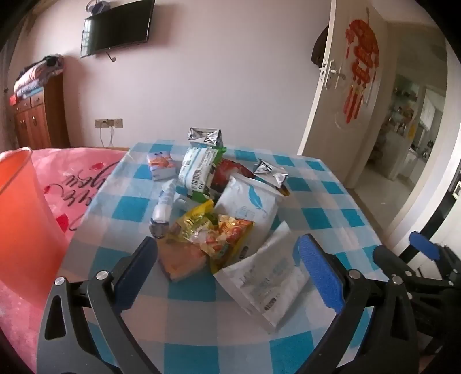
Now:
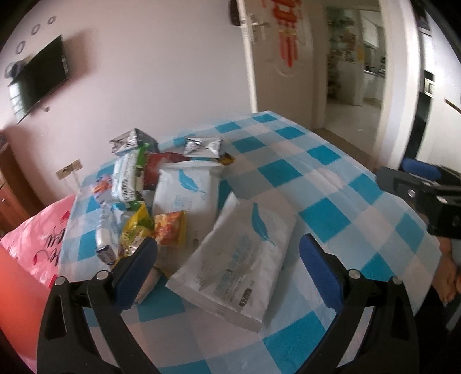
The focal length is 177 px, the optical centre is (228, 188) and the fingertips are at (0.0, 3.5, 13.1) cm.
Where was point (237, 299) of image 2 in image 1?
[264, 303]
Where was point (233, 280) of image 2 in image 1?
[266, 288]
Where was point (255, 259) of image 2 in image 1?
[286, 278]
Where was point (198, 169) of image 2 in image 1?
[266, 192]
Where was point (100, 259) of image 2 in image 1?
[151, 229]
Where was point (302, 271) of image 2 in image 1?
[312, 299]
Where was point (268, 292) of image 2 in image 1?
[287, 306]
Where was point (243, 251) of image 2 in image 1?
[280, 269]
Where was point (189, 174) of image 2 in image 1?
[258, 193]
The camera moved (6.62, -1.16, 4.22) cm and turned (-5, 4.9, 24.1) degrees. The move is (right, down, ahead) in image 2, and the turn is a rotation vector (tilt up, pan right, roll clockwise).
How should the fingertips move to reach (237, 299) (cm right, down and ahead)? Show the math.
In image 1: (264, 303)
Lens distortion: too large to triangulate
Estimated depth ≈ 14.1 cm
Right of the camera ≈ 0.9 cm
Down from the camera ≈ 10.3 cm
Offset = (right, down, depth) - fingertips = (0.9, 10.3, 14.1) - (0.0, 3.5, 13.1) = (0.9, 6.8, 1.0) cm
Between the fingers? no
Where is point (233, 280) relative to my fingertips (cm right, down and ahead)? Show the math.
In image 1: (266, 288)
Lens distortion: too large to triangulate
Estimated depth ≈ 15.1 cm
Right of the camera ≈ 0.5 cm
Down from the camera ≈ 8.8 cm
Offset = (right, down, depth) - fingertips = (0.5, 8.8, 15.1) - (0.0, 3.5, 13.1) = (0.5, 5.3, 2.0) cm
Between the fingers? no
